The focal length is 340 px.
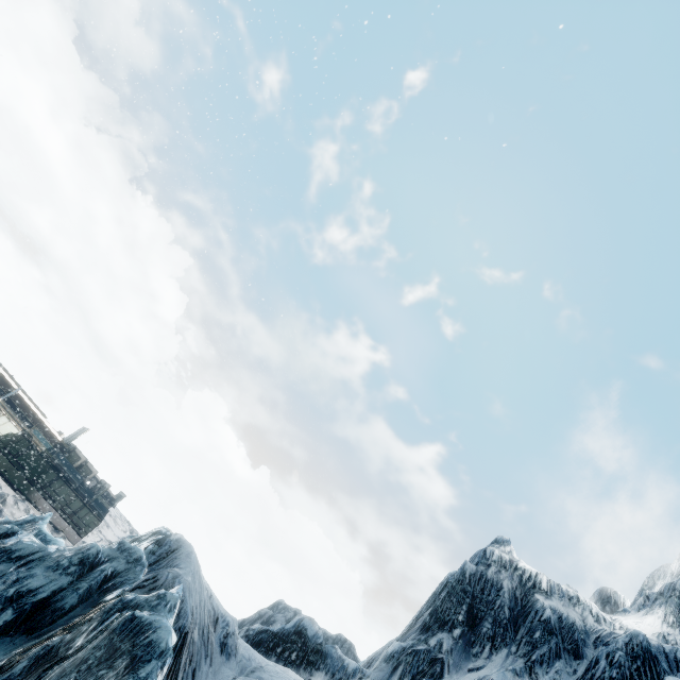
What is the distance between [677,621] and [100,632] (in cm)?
2770

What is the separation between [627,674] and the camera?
13.5m

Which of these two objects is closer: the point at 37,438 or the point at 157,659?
the point at 157,659

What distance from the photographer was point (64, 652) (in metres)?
5.06

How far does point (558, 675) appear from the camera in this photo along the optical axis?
14.7m

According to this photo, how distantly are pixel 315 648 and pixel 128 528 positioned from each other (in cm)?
5433

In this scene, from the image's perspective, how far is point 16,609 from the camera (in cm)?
552

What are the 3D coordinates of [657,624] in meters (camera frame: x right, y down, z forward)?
(17.48, 15.66, 18.73)

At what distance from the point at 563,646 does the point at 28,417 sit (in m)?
42.7

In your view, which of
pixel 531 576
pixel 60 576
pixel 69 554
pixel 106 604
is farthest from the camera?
pixel 531 576

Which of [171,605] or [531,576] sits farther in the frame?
[531,576]

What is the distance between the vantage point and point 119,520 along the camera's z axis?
53469mm

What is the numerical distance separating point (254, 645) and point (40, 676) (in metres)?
14.3

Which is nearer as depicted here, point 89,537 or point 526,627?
point 526,627

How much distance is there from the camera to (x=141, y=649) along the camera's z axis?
16.4 feet

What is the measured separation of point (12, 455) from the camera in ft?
94.3

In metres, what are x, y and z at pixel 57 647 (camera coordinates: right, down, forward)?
(-4.23, 4.61, 5.10)

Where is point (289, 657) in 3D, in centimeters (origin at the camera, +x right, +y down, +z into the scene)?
(-229, 1442, 1546)

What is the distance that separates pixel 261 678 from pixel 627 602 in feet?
113

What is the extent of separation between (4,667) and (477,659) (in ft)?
63.0

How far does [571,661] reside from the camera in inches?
613

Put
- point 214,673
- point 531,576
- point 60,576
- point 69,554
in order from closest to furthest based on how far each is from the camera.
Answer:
point 60,576
point 69,554
point 214,673
point 531,576

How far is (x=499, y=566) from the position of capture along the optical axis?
2161cm
